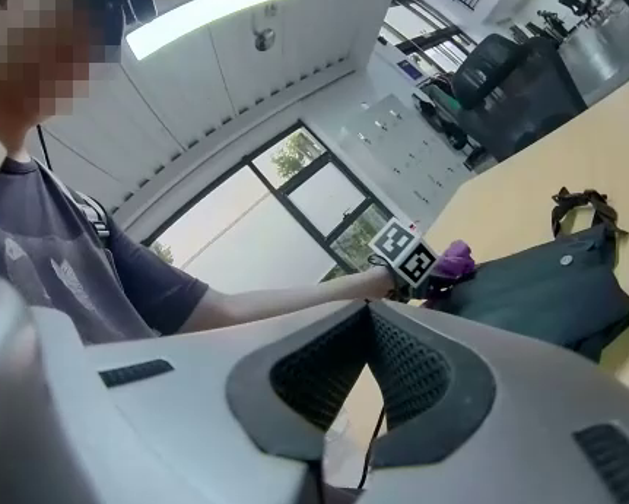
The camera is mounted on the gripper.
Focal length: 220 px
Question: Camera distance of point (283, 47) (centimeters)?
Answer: 177.5cm.

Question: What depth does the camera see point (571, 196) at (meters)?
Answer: 0.202m from the camera.

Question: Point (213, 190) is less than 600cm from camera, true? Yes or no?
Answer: Yes

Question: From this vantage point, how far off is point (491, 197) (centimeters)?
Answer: It's 55.3cm away.

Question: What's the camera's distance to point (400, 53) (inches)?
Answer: It's 104.4in away.

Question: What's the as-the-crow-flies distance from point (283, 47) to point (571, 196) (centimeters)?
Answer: Best guess: 273.4cm.

